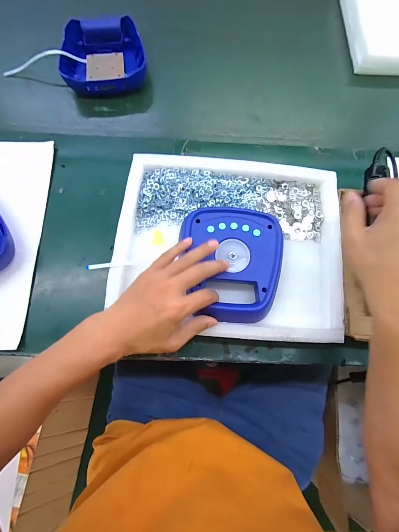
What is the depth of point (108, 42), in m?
0.525
